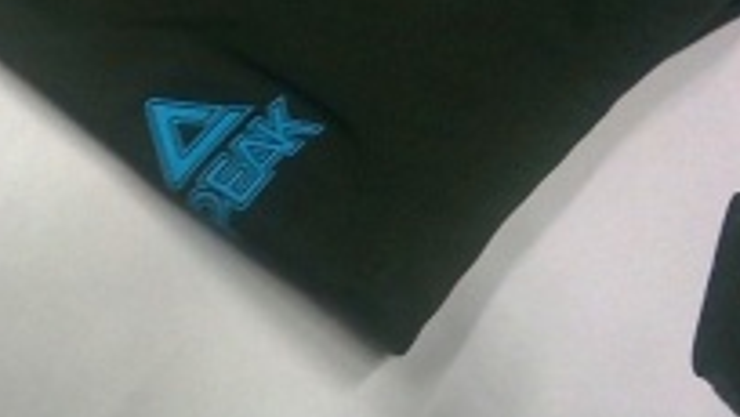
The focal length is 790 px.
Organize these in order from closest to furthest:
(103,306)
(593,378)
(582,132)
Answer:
(103,306) → (593,378) → (582,132)

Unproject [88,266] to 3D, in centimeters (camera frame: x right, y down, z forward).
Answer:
(-5.2, 1.1, 13.9)

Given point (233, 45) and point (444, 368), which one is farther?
point (233, 45)

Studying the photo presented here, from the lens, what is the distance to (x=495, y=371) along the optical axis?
0.152m

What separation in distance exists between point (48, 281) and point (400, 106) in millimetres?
80

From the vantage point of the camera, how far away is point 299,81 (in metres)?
0.168

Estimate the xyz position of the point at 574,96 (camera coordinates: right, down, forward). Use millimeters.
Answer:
(44, -25, 183)

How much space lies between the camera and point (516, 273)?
0.166m

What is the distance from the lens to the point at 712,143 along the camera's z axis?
0.203m

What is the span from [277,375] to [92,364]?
3.2cm

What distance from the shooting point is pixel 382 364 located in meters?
0.146

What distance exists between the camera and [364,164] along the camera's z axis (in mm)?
159

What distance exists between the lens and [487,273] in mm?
164

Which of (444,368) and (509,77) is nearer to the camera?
(444,368)

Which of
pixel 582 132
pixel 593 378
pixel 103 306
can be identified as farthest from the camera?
pixel 582 132

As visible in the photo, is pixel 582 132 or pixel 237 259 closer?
pixel 237 259

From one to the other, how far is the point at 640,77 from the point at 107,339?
0.136 m

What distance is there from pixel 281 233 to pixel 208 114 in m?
0.031

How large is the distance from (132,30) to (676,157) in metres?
0.129

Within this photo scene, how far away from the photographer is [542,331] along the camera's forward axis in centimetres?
16.0

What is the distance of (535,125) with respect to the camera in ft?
0.573

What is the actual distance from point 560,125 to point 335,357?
7.2 cm

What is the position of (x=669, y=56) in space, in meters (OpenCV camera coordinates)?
(0.071, -0.037, 0.204)
